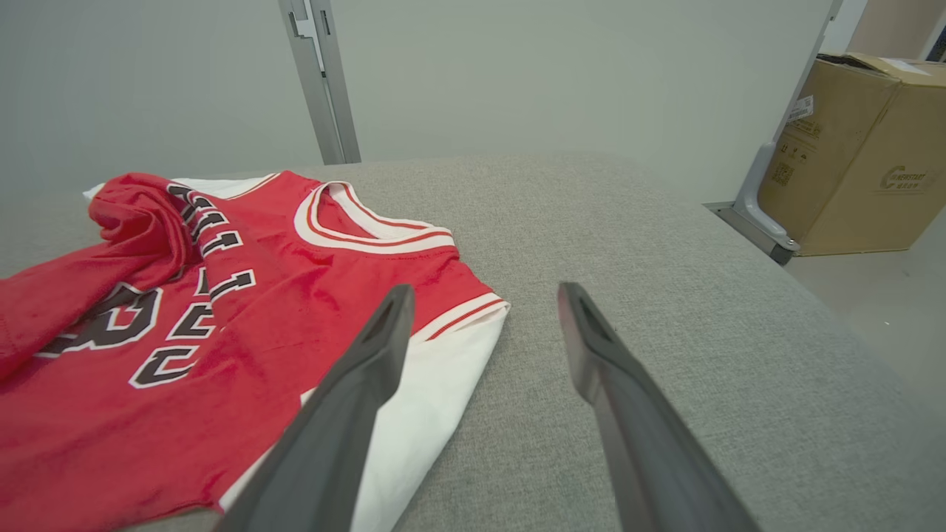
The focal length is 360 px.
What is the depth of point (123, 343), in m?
0.19
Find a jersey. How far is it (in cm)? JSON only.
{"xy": [223, 311], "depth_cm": 19.1}
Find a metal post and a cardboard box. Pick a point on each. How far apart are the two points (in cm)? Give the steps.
Metal post: pixel (318, 82), depth ≈ 58.9 cm
Cardboard box: pixel (856, 156), depth ≈ 75.2 cm
Gap in the image plane ≈ 108.8 cm
Depth gap = 75.2 - 58.9 = 16.3 cm
Total distance = sqrt(gap in the image plane^2 + depth gap^2) = sqrt(108.8^2 + 16.3^2) = 110.0 cm
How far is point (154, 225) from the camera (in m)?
0.21
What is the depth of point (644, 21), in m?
0.64
